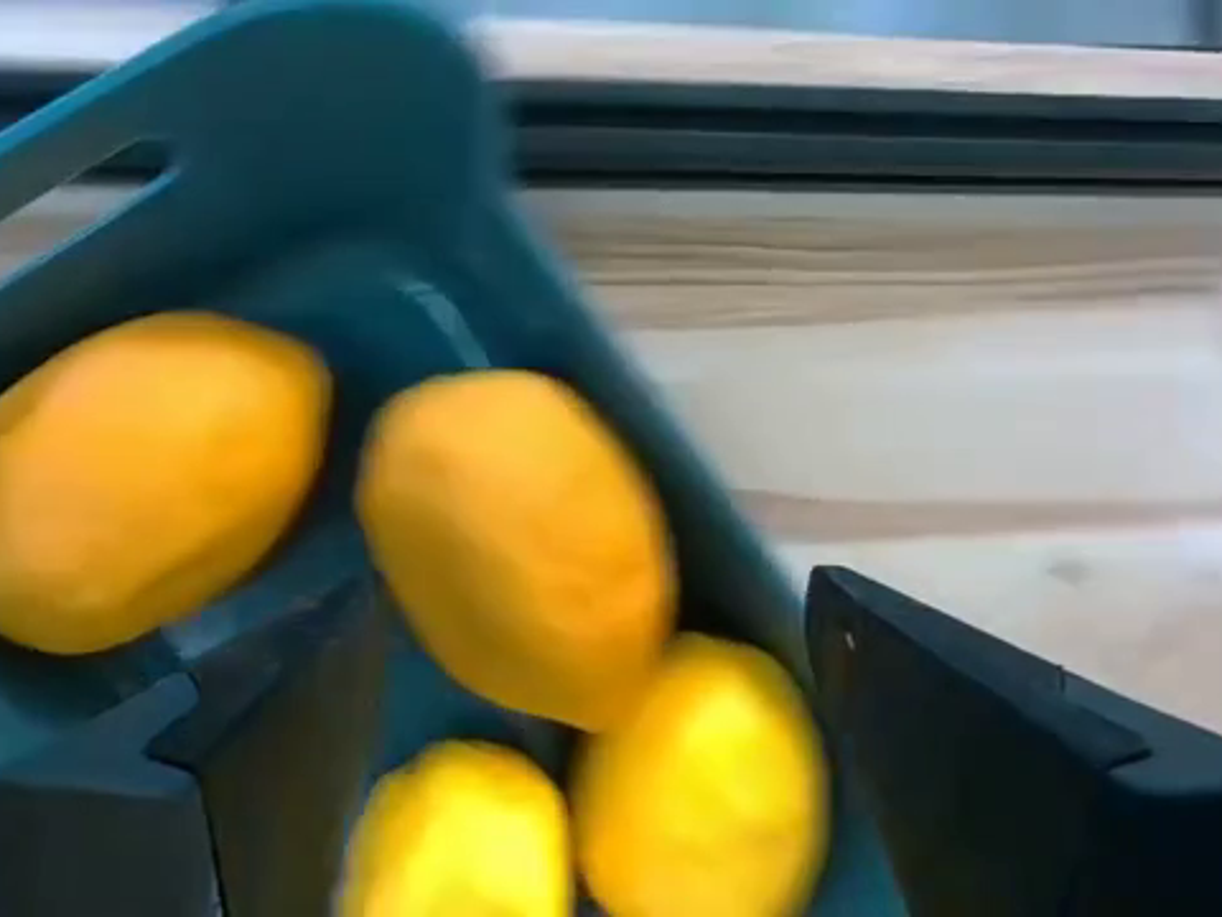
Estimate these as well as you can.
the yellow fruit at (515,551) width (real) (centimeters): 5.4
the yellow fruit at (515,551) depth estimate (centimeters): 14.8
